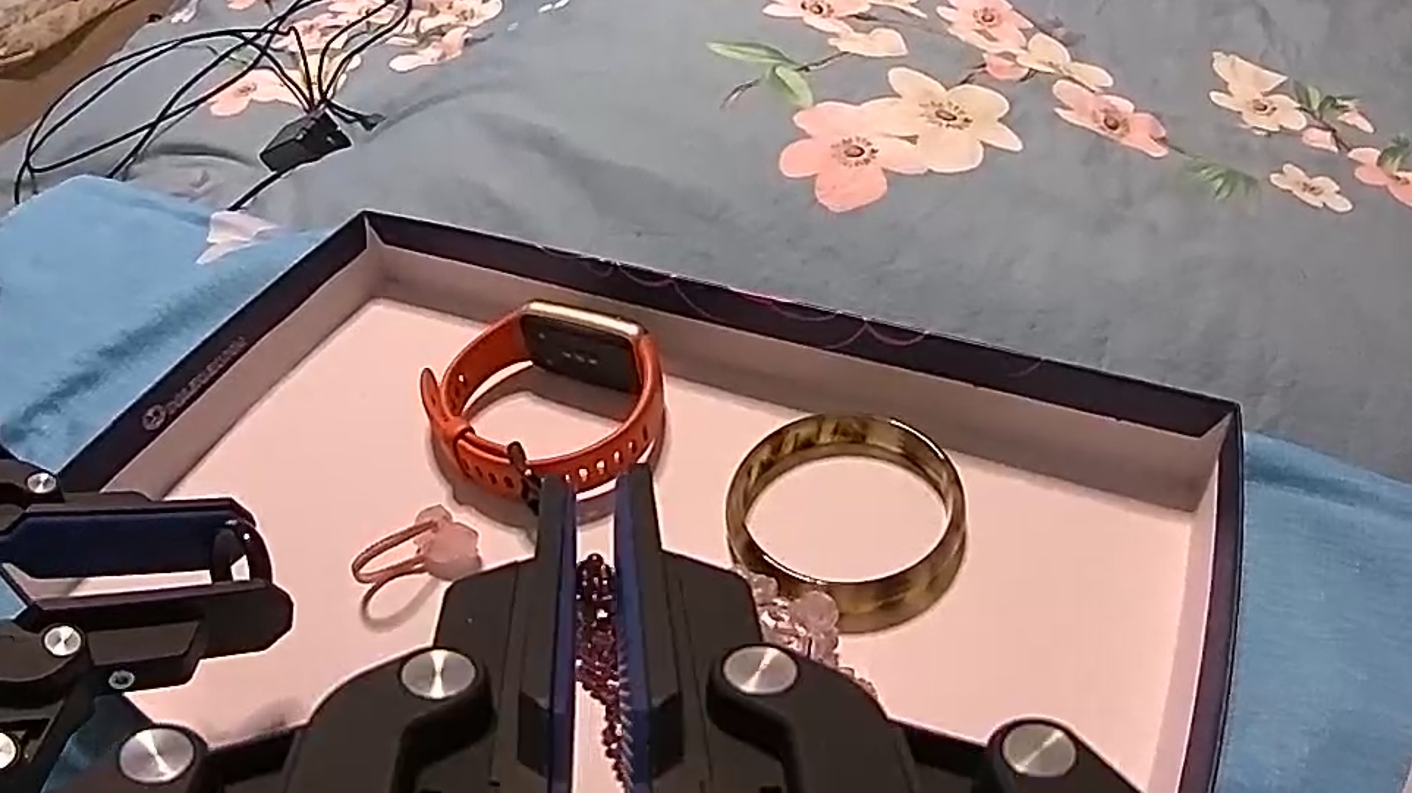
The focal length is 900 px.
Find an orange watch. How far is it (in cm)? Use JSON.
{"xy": [585, 346], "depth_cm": 26.6}
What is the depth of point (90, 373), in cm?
31.9
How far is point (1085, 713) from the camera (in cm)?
16.3
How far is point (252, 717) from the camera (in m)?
0.198
